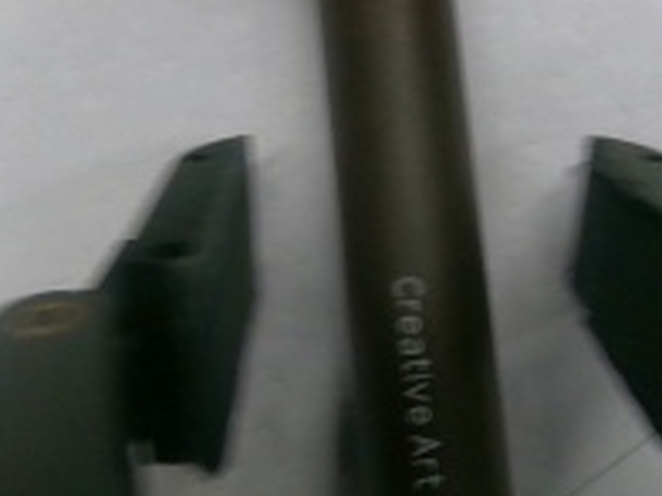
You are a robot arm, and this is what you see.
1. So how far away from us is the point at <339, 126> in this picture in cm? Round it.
Depth: 10 cm.
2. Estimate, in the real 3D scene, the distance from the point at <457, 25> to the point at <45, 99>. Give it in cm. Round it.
About 6 cm, straight-line.
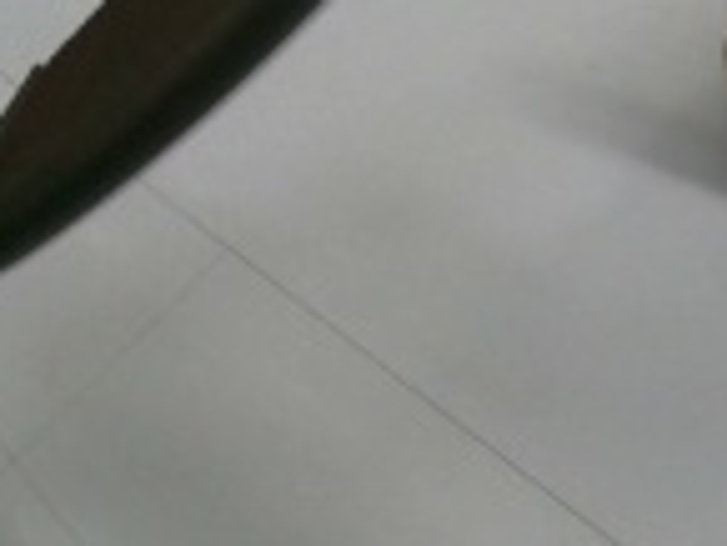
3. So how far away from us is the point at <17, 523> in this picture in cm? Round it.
Depth: 30 cm.
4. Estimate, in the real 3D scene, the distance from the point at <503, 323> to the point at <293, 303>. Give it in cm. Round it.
About 6 cm, straight-line.
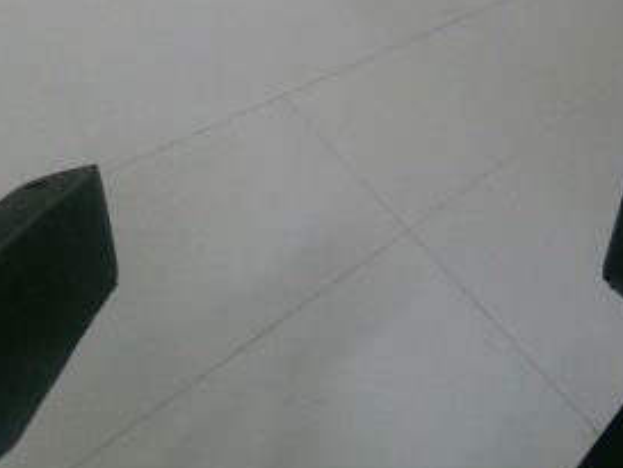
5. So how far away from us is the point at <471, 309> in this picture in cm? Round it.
Depth: 20 cm.
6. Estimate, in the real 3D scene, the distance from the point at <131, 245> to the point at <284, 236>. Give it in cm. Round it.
About 6 cm, straight-line.
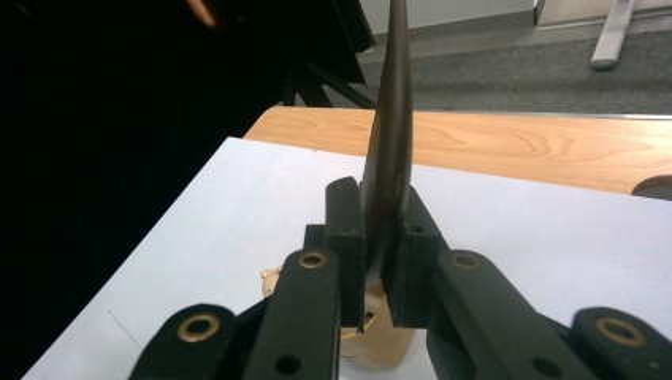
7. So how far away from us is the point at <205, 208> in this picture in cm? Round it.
Depth: 48 cm.
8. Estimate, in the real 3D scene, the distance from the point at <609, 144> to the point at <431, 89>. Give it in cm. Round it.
About 125 cm, straight-line.
